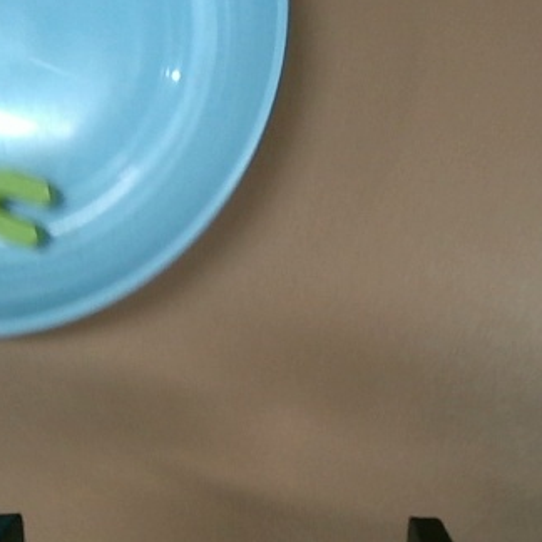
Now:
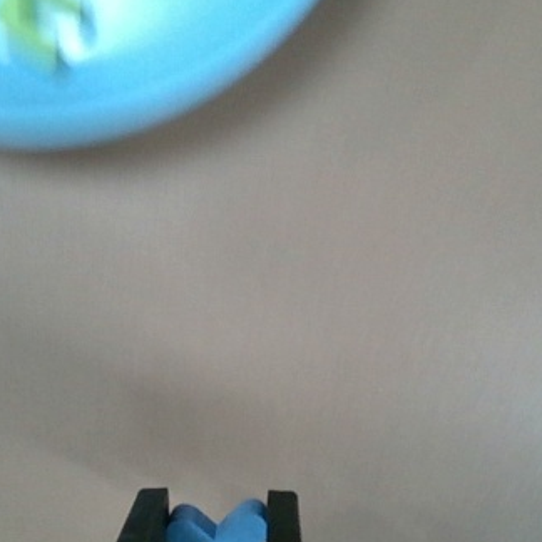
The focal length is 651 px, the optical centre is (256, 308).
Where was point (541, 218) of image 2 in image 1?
[487, 278]
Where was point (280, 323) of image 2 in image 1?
[288, 421]
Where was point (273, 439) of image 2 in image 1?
[306, 517]
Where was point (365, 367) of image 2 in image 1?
[369, 439]
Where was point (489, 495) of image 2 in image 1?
[497, 518]
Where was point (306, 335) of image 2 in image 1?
[313, 425]
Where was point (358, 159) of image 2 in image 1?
[322, 266]
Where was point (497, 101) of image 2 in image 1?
[427, 188]
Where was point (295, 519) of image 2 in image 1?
on the gripper
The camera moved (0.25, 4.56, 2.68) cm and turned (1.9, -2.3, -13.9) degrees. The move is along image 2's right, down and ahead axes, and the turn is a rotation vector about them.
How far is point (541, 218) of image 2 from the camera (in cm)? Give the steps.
Match in image 1: (487, 278)
Lens distortion: small
With the camera's turn undone = (487, 278) rotated by (-1.9, 2.3, 13.9) degrees = (515, 360)
Disparity in y = 360 − 218 = 142 px
Pixels from centre = 360 − 308 = 52 px
Depth = (focal length × move down − pixels from centre × move ahead) / disparity = (651 × 4.56 − 52 × 2.68) / 142 = (2968.56 − 139.36) / 142 = 2829.2 / 142 = 19.9 cm
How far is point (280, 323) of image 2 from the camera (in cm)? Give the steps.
Match in image 1: (288, 421)
Lens distortion: small
With the camera's turn undone = (288, 421) rotated by (-1.9, 2.3, 13.9) degrees = (283, 451)
Disparity in y = 451 − 323 = 128 px
Pixels from centre = 451 − 308 = 143 px
Depth = (focal length × move down − pixels from centre × move ahead) / disparity = (651 × 4.56 − 143 × 2.68) / 128 = (2968.56 − 383.24) / 128 = 2585.32 / 128 = 20.2 cm
